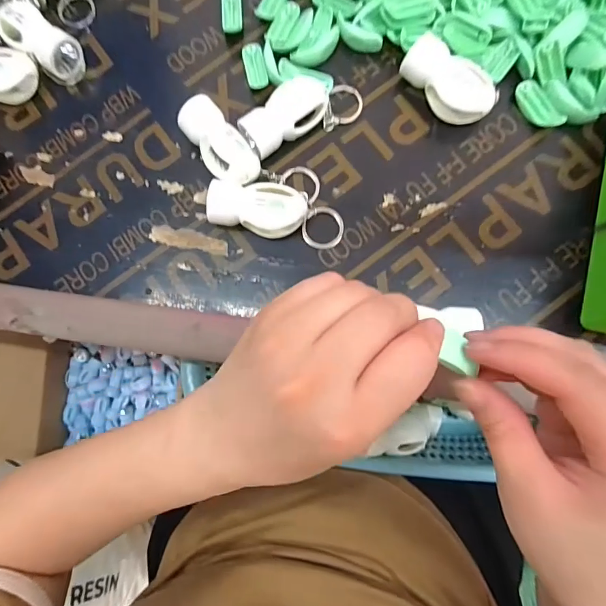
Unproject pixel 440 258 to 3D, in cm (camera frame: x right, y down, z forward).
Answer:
(9.6, -3.2, 29.0)

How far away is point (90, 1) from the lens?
313mm

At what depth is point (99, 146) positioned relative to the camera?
0.30 metres

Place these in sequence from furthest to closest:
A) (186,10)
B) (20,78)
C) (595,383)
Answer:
(186,10)
(20,78)
(595,383)

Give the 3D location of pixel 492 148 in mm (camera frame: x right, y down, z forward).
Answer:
(135, -112, 299)

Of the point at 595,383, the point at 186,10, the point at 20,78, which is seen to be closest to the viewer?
the point at 595,383

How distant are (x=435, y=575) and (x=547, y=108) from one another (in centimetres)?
35.0

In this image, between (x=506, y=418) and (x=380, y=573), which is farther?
(x=380, y=573)

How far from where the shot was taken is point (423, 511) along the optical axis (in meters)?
0.33

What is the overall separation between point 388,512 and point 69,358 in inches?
32.10

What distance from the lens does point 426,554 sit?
31.5cm

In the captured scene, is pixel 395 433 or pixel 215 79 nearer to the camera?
pixel 215 79

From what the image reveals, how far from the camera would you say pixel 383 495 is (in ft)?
1.07

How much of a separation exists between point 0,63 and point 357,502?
42.3cm

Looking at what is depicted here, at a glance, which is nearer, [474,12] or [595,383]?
[595,383]

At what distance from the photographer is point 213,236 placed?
0.952 ft

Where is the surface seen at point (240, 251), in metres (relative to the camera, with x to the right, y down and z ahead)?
(-0.047, -0.038, 0.290)

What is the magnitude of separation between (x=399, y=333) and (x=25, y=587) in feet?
0.85

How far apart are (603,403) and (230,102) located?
0.964 ft

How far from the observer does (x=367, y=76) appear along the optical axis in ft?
1.00

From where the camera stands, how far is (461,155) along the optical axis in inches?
11.76

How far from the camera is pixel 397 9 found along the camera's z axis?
0.29 m

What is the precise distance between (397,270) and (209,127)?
0.16 metres
